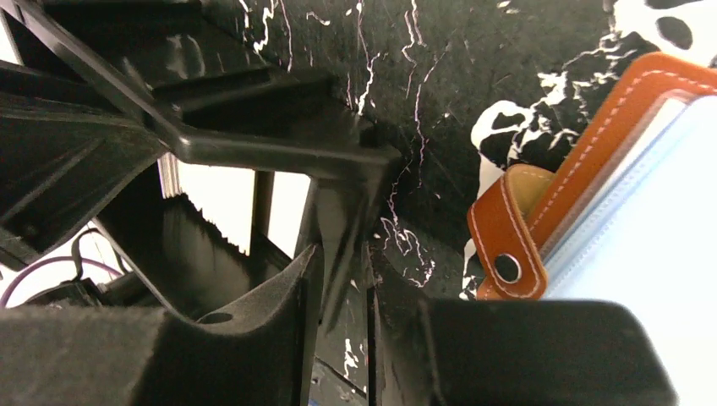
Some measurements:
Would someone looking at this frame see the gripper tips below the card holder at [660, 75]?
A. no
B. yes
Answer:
B
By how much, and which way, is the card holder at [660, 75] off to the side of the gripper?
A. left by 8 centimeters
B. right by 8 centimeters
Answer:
B
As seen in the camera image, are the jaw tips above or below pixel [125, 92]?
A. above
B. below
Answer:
B
